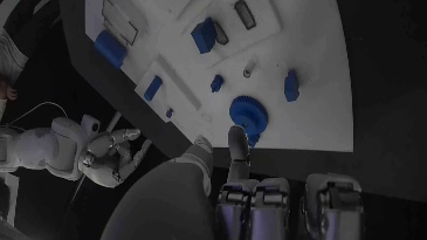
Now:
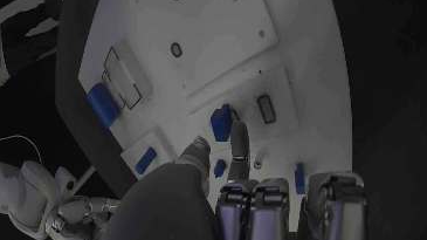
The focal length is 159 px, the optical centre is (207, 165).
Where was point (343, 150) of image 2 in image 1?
[337, 55]
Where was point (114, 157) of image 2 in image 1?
[129, 93]
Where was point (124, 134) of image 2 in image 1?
[133, 69]
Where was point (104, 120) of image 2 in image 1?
[114, 62]
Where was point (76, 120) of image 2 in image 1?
[92, 70]
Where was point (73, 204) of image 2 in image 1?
[98, 140]
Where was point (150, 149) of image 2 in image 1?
[156, 77]
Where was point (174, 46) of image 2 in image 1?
out of view
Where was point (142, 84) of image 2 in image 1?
[137, 20]
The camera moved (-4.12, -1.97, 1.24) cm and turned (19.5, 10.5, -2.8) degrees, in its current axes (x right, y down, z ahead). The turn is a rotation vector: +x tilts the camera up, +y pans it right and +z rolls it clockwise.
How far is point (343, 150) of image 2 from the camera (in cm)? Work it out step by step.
Same point in image 1: (337, 55)
Lens distortion: too large to triangulate
Depth ≈ 12.6 cm
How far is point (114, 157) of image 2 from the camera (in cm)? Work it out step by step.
Same point in image 1: (129, 93)
Lens distortion: too large to triangulate
Depth ≈ 39.2 cm
